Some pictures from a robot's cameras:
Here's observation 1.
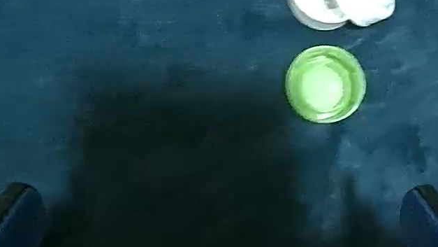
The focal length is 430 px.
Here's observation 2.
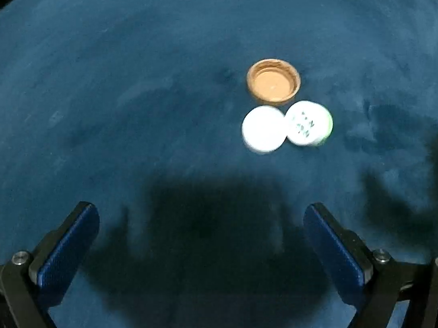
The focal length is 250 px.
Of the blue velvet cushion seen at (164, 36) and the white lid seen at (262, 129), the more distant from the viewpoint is the blue velvet cushion.
